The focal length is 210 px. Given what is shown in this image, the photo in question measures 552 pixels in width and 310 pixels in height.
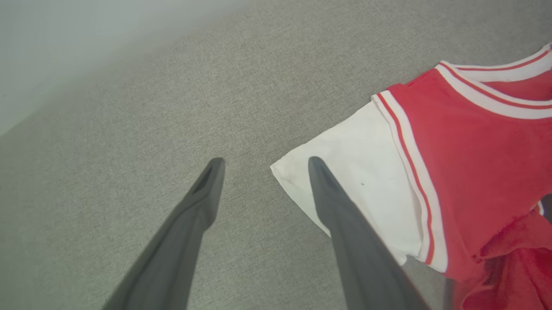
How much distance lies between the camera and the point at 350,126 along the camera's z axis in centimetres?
21.3

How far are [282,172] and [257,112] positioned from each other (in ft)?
0.239

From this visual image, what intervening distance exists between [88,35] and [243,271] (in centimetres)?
48.1

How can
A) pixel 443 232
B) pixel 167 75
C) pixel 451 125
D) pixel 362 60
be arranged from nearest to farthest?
1. pixel 443 232
2. pixel 451 125
3. pixel 362 60
4. pixel 167 75

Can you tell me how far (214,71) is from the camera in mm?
259

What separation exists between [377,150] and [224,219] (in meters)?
0.161

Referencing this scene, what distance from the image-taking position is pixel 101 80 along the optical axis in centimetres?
28.6

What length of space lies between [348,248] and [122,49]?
1.768 feet

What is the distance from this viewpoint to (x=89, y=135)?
25.2 cm

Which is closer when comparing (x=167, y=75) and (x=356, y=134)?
(x=356, y=134)

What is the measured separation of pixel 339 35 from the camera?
0.827 ft

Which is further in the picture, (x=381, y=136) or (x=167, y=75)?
(x=167, y=75)

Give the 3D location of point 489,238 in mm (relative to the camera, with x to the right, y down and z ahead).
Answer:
(173, 74, 159)

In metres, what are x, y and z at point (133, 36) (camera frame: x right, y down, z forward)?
(-0.280, -0.221, 0.406)

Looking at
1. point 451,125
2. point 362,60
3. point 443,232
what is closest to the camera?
point 443,232

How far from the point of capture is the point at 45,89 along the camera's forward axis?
16.28 inches

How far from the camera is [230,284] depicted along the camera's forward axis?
0.609 feet

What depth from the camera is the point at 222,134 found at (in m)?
0.228

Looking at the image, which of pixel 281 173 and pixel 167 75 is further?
pixel 167 75

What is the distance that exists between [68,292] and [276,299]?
0.685ft

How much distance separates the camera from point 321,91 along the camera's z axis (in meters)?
0.232

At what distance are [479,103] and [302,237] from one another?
0.706ft

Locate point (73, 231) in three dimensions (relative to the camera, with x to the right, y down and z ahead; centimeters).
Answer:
(-21.4, 8.9, 21.3)
